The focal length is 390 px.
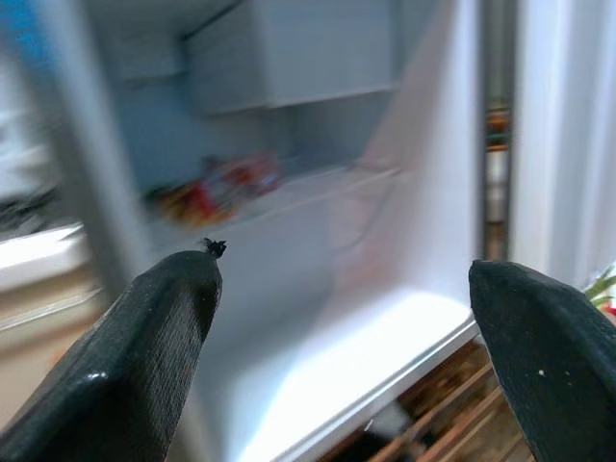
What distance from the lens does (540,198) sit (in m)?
0.42

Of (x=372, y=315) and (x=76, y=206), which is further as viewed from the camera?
(x=372, y=315)

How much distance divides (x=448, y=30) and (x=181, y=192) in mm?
340

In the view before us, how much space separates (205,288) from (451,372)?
45.9 cm

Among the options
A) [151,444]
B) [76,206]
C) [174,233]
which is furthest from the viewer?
[174,233]

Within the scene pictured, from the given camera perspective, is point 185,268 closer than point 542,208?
Yes

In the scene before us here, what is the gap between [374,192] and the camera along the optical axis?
579 millimetres

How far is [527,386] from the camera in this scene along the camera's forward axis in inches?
3.00

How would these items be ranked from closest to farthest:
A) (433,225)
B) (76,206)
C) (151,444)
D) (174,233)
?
(151,444) → (76,206) → (174,233) → (433,225)

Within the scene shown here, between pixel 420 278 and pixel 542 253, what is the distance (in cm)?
17.7

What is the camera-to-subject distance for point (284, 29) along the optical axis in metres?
0.39

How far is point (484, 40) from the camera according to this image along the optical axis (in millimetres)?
407

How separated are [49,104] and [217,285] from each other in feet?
0.66

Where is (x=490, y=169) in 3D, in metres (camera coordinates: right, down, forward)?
(0.210, -0.075, 0.452)

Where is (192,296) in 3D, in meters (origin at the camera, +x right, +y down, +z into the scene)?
(-0.025, 0.013, 0.082)

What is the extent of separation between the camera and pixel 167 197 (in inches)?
15.92

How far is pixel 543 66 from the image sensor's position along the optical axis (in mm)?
376

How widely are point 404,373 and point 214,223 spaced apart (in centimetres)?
27.0

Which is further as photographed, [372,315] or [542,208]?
[372,315]

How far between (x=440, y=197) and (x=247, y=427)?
0.35 metres

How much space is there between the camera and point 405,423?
16.81 inches

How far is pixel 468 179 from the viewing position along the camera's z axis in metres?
0.47

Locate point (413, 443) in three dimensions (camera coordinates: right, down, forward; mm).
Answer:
(108, 219, 408)
